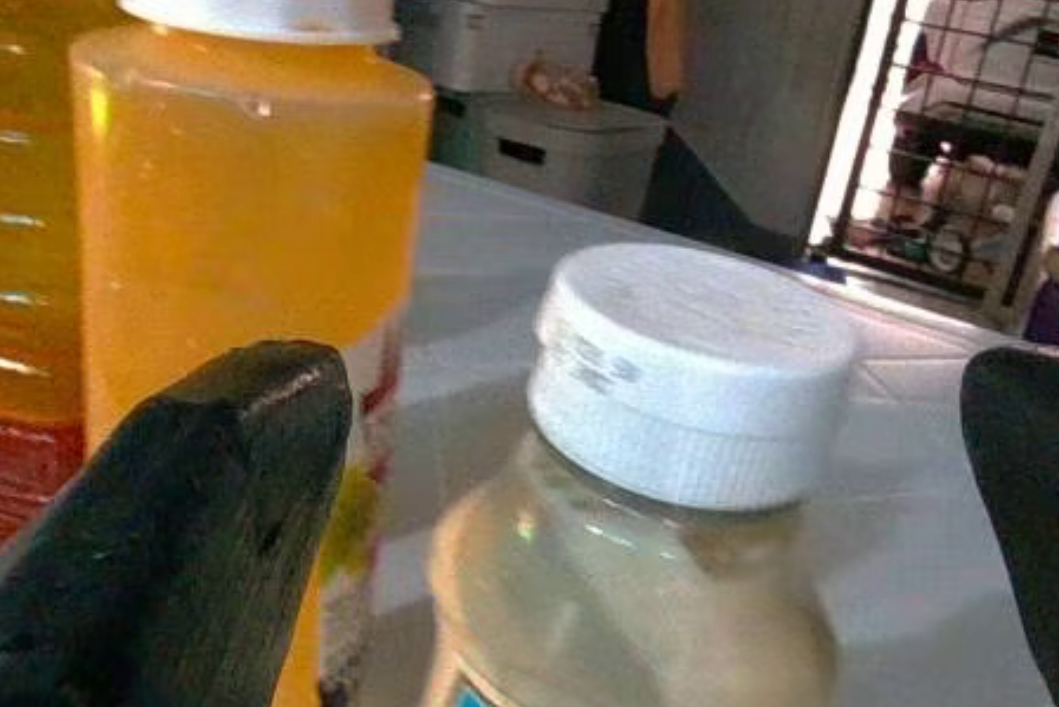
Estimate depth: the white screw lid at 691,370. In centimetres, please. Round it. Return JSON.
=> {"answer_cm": 11}
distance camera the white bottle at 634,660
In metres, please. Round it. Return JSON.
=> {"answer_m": 0.11}
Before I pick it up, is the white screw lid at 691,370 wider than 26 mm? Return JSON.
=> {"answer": true}
